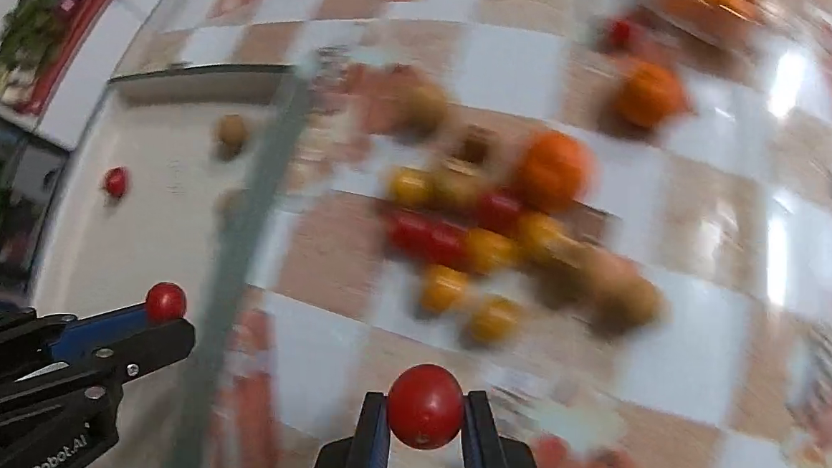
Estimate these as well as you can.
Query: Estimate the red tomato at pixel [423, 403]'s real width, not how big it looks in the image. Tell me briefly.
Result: 2.0 cm or so.
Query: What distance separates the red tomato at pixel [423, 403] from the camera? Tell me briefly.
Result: Around 10.7 cm.
